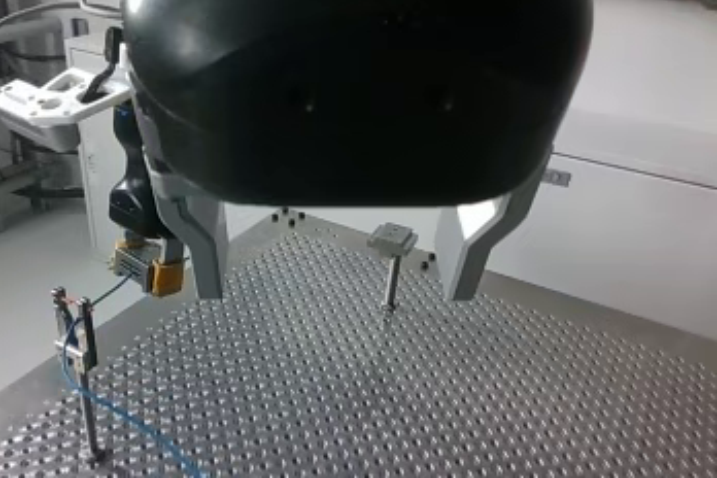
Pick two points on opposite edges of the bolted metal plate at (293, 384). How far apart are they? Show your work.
Actual size ≈ 60.1 cm
Edge pixels: (118, 354), (668, 354)
Apparent size = 668 - 118 = 550 px
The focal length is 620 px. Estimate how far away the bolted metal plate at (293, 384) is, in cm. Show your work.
Depth = focal length · actual size / apparent size = 620 · 60.1 / 550 = 67.7 cm
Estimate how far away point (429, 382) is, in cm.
64.5
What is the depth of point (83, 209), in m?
2.477
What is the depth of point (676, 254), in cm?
110.2
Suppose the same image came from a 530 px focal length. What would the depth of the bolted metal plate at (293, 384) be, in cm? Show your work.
Depth = focal length · actual size / apparent size = 530 · 60.1 / 550 = 57.9 cm
